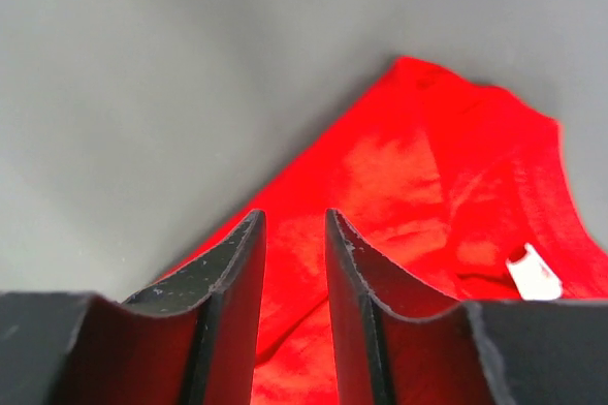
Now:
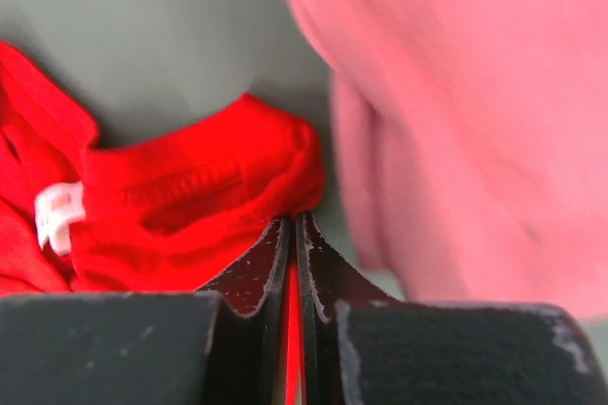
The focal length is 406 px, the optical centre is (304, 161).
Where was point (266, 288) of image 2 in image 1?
on the gripper
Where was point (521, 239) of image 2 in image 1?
out of view
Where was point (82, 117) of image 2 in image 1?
out of view
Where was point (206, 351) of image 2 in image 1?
on the gripper
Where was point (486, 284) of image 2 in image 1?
out of view
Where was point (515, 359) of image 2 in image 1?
on the gripper
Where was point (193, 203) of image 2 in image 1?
out of view
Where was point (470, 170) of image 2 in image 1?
out of view
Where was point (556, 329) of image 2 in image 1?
on the gripper
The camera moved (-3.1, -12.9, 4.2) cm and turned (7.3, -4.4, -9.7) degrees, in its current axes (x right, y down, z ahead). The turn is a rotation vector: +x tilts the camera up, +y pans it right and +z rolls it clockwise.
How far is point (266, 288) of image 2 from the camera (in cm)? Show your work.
In image 1: it moves with the camera, so can't triangulate
Estimated depth ≈ 8.0 cm
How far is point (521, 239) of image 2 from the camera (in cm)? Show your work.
In image 1: out of view, so can't triangulate
Estimated depth ≈ 9.1 cm
